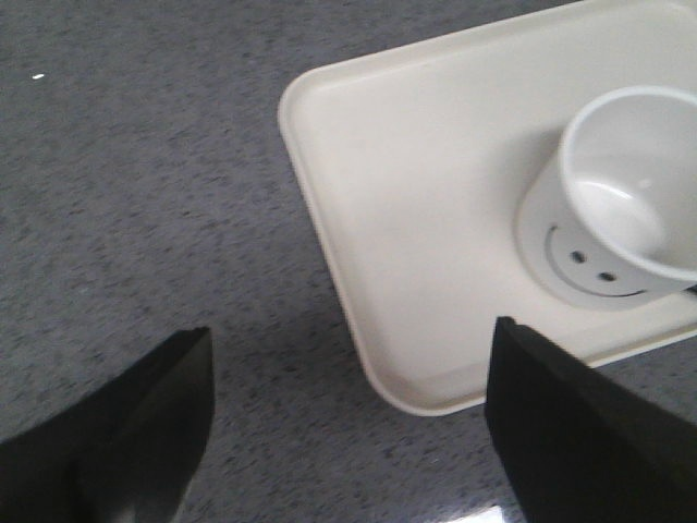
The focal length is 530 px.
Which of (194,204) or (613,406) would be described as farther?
(194,204)

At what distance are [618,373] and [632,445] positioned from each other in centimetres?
24.8

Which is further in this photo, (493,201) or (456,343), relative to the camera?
(493,201)

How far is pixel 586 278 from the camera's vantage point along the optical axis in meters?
0.26

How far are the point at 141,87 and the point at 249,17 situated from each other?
86 mm

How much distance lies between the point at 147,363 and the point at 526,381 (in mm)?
67

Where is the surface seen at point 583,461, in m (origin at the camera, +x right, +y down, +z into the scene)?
(0.034, 0.033, 0.079)

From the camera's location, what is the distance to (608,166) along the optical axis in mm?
309

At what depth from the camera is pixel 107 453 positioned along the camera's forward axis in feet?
0.24

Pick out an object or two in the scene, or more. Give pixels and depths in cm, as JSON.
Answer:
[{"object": "mug", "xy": [615, 208], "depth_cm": 31.8}, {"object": "plate", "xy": [414, 185], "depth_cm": 32.1}]

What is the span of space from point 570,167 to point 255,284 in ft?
0.57

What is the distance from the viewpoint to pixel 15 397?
28.2 cm

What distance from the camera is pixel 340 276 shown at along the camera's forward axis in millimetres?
293

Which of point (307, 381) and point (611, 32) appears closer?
point (307, 381)

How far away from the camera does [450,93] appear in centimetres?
34.1

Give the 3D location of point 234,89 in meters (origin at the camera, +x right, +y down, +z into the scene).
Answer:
(-0.074, -0.094, 0.343)

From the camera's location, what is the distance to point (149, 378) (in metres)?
0.09

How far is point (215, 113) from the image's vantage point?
338mm
